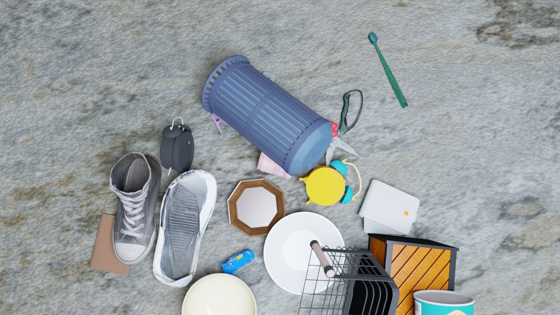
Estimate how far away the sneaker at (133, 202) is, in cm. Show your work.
Edges: (138, 152), (127, 264)
Real size across the line of sight ≈ 23.1 cm
Size in pixels = sqrt((138 - 127)^2 + (264 - 152)^2) = 113 px
Focal length ≈ 400 px
Depth = focal length * real size / size in pixels = 400 * 23.1 / 113 = 81.8 cm
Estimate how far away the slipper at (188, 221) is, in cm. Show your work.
Edges: (198, 169), (164, 284)
Real size across the line of sight ≈ 25.5 cm
Size in pixels = sqrt((198 - 164)^2 + (284 - 169)^2) = 120 px
Depth = focal length * real size / size in pixels = 400 * 25.5 / 120 = 85.0 cm
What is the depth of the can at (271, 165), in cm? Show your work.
Edges: (260, 153), (291, 177)
Real size across the line of sight ≈ 8.5 cm
Size in pixels = sqrt((291 - 260)^2 + (177 - 153)^2) = 39 px
Depth = focal length * real size / size in pixels = 400 * 8.5 / 39 = 87.2 cm
